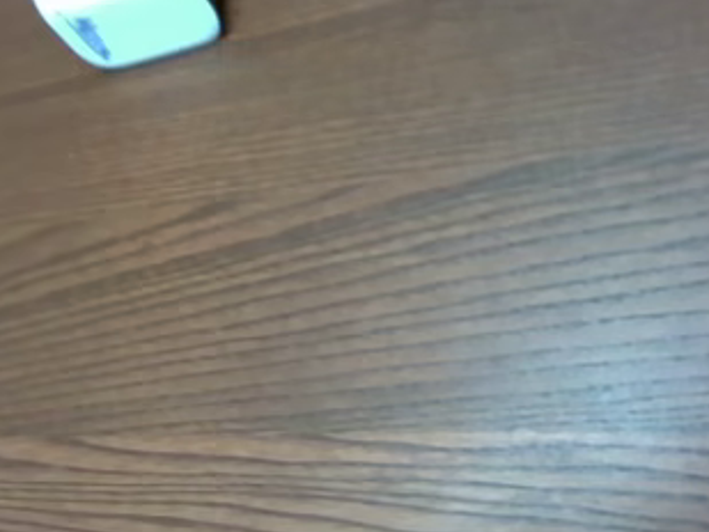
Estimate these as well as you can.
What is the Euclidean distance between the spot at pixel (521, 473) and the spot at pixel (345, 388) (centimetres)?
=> 8.6 cm
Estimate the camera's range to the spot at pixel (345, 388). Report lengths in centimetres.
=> 33.8 cm
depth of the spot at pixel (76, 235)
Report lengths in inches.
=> 16.3 in
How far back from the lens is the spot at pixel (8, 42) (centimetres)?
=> 47.6 cm
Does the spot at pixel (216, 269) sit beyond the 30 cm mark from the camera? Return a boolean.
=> True
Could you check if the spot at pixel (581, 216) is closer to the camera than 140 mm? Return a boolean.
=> False
